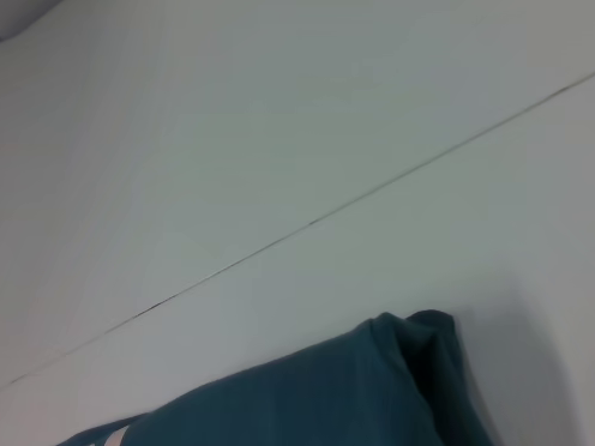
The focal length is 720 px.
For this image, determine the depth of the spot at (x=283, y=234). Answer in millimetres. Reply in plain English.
Measured from the camera, the spot at (x=283, y=234) is 388 millimetres away.
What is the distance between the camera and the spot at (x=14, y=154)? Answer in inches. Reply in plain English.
The distance from the camera to the spot at (x=14, y=154) is 27.4 inches.
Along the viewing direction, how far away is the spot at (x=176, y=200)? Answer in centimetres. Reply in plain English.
The spot at (x=176, y=200) has a depth from the camera of 47.3 centimetres.
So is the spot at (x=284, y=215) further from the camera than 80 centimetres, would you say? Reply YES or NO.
NO
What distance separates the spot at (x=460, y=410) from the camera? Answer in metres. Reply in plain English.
The estimated depth of the spot at (x=460, y=410) from the camera is 0.253 metres.
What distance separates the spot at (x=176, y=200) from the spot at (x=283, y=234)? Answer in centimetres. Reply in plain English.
A straight line from the spot at (x=176, y=200) to the spot at (x=283, y=234) would be 11.3 centimetres long.
